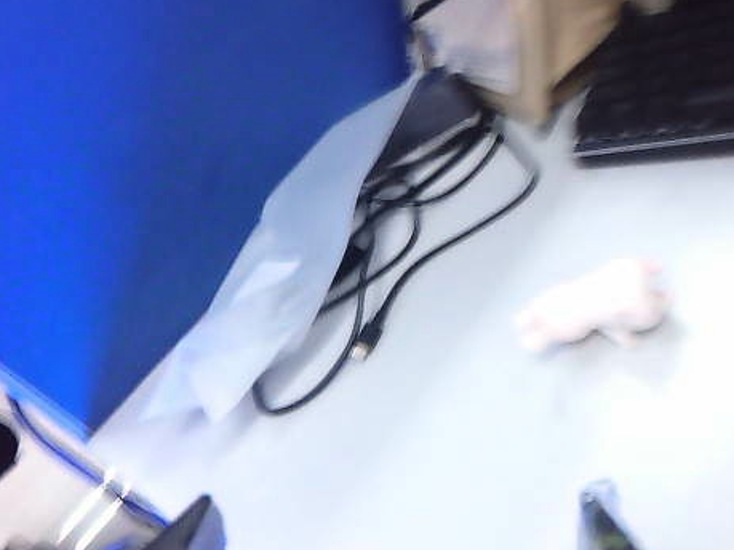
With the camera held level facing south, which way from centre lies the pale white-pink soft doll, west or east?
west
With 12 o'clock as straight ahead, which is closer to the direction of the pale white-pink soft doll for a viewer in front of the camera looking back at it: 3 o'clock or 9 o'clock?
9 o'clock
